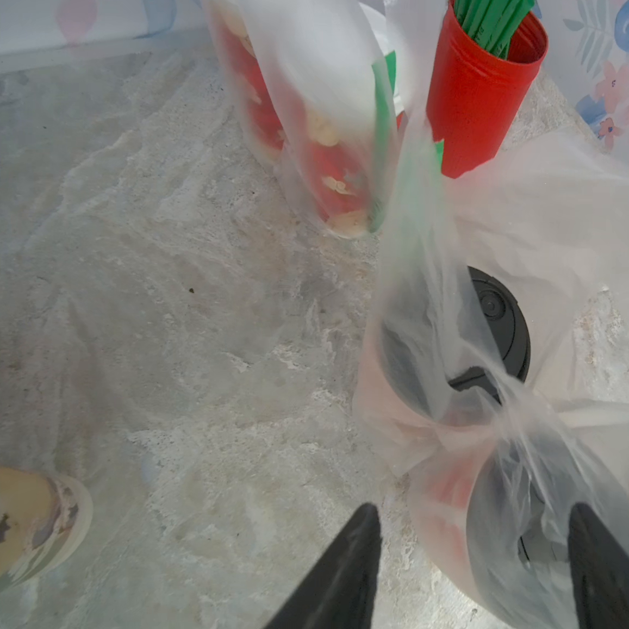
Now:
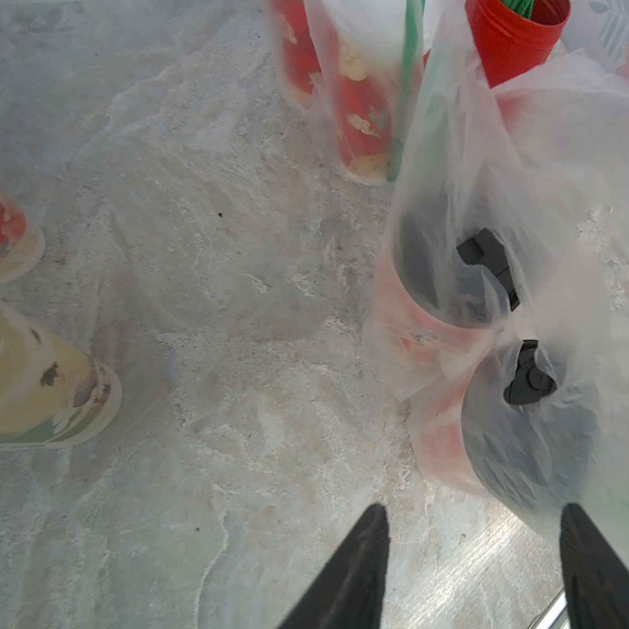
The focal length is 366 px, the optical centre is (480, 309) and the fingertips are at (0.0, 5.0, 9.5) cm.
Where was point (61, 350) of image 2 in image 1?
[13, 492]
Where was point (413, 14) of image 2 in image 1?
[383, 91]
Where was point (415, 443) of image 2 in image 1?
[416, 519]
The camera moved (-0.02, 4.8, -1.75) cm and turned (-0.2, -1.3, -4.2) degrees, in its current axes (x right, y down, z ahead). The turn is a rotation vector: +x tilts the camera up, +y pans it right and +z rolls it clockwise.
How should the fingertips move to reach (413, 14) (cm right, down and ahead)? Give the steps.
Match in image 1: (383, 91)
Lens distortion: small, but non-square pixels can throw off triangulation
Estimated depth ≈ 21.1 cm
Right of the camera ≈ -3.9 cm
Down from the camera ≈ -16.0 cm
Offset = (right, down, depth) − fingertips = (-3.9, -16.0, 21.1) − (0.0, 5.0, 9.5) = (-3.9, -21.0, 11.6) cm
If I closed now, would that point be between the fingertips? no
